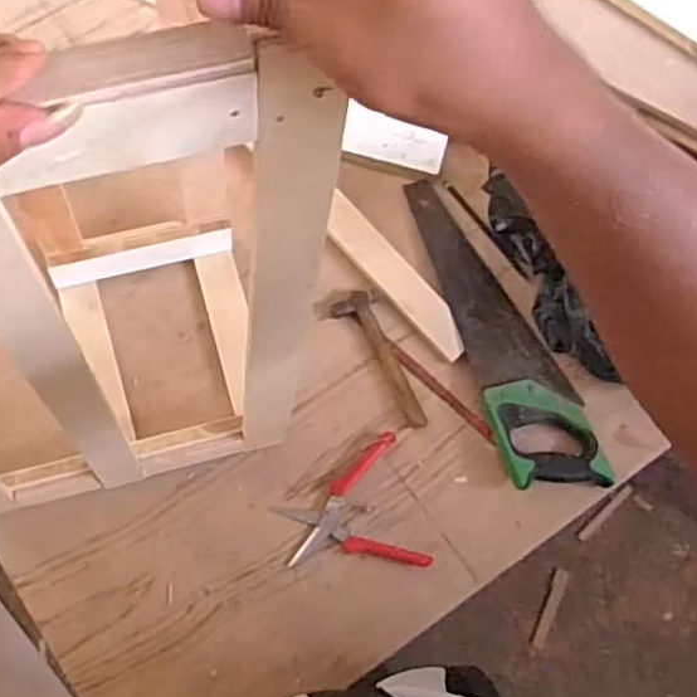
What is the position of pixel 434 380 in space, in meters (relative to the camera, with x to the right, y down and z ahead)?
(0.100, 0.044, 0.924)

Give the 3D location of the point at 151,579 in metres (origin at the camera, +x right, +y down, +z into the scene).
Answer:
(-0.222, 0.260, 0.795)

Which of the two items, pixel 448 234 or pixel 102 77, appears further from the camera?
pixel 448 234

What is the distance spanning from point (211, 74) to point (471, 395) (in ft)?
2.148

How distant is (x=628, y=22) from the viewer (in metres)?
1.106

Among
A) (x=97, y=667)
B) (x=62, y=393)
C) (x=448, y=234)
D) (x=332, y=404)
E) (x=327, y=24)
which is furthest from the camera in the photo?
(x=448, y=234)

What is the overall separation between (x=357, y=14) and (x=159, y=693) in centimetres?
70.4

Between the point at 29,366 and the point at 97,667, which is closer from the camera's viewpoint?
the point at 29,366

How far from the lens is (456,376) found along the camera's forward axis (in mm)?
927

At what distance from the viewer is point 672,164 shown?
1.007ft

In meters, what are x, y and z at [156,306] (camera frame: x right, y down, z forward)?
(-0.244, -0.049, 0.927)

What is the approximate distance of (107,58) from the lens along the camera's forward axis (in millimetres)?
303

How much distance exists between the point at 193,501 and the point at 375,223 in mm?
442

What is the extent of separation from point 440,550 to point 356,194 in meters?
0.483

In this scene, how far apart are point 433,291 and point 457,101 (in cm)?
67.2

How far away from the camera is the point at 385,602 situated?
0.806 metres

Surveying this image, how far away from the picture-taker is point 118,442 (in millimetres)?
711

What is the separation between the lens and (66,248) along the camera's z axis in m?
0.867

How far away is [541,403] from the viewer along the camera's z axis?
90.5cm

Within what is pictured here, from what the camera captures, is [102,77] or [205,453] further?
[205,453]

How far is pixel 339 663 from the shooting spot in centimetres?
77.6

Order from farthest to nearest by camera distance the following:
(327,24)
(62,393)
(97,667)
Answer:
(97,667) > (62,393) > (327,24)

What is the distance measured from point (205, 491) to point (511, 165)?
24.60 inches
